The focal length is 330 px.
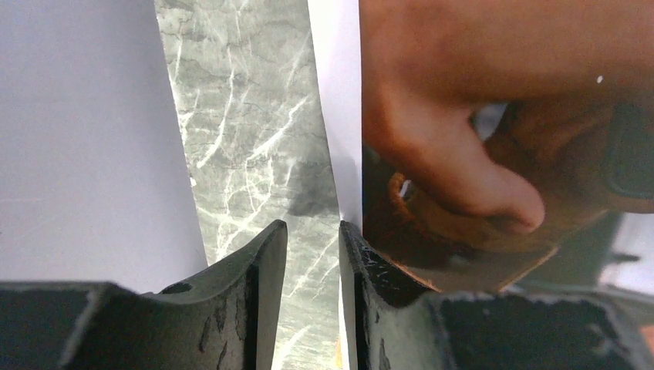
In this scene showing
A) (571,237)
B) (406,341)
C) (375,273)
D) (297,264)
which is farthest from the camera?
(297,264)

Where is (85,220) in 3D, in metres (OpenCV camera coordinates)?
(-0.096, 0.013, 0.131)

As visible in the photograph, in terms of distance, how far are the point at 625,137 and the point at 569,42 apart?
3.3 centimetres

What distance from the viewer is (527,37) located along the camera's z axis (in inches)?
3.50

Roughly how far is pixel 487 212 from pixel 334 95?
2.72 inches

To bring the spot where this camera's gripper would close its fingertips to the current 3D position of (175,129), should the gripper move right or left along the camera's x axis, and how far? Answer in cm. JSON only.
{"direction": "left", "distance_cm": 6.4}

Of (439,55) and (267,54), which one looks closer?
(439,55)

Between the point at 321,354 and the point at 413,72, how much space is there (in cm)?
19.4

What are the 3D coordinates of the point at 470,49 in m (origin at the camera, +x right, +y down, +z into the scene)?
(0.041, -0.039, 0.094)

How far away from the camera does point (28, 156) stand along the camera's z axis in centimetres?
10.7

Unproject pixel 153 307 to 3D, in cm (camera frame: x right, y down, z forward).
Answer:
(-2.1, 1.5, 4.0)

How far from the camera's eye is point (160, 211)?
0.174 meters

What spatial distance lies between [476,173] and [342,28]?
0.065 m

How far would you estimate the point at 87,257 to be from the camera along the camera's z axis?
0.135 meters

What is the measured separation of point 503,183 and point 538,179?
1.1cm

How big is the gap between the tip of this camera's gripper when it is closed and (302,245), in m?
0.024

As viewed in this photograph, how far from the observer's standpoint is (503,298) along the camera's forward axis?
1.31 inches

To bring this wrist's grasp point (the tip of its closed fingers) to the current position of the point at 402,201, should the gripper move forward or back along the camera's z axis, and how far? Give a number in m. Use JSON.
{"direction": "back", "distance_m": 0.020}

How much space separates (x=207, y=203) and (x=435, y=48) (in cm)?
13.1

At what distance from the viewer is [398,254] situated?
5.72 inches

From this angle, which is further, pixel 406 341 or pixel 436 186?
pixel 436 186

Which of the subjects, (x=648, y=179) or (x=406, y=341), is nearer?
(x=406, y=341)

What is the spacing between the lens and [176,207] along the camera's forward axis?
18.4cm

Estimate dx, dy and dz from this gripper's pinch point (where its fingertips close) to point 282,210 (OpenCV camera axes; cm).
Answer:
(-1.5, -0.6, 1.1)

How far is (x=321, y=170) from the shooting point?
141mm

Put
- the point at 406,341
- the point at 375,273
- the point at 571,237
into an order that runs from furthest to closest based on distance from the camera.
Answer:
the point at 571,237, the point at 375,273, the point at 406,341

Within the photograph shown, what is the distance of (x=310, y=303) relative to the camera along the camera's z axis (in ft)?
0.641
